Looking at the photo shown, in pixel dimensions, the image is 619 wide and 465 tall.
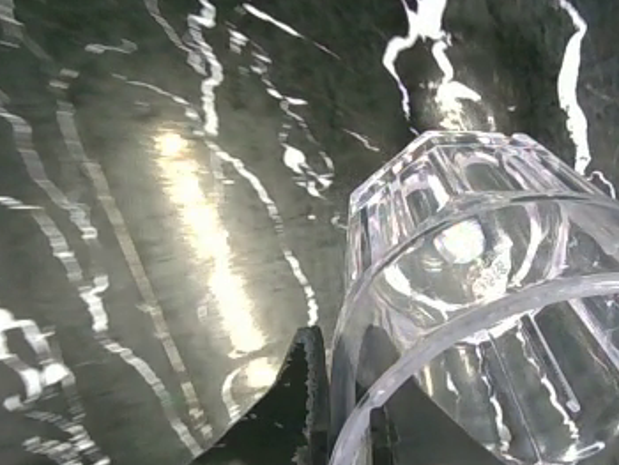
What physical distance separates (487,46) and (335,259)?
0.289ft

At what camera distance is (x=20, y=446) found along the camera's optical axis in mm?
291

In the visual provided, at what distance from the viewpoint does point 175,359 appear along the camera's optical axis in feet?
0.88

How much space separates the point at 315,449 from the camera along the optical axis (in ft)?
0.29

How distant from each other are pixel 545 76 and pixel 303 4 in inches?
3.13

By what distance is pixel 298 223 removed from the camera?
9.59 inches

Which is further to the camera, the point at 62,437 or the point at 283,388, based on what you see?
the point at 62,437

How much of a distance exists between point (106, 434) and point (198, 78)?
151 millimetres

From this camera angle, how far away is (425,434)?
8.7 centimetres

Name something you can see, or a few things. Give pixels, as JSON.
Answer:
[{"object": "clear glass", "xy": [566, 340]}]

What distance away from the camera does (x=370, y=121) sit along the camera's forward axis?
0.747ft

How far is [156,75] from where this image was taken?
0.749ft

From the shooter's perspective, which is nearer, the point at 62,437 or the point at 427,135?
the point at 427,135

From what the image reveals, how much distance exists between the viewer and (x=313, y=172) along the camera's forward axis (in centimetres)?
23.6

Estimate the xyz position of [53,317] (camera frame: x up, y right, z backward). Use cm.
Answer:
(-3.2, -9.6, -26.6)

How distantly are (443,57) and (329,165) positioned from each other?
0.166 ft

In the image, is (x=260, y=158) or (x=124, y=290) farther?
(x=124, y=290)

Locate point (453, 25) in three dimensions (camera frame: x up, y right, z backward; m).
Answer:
(0.064, 0.045, -0.214)
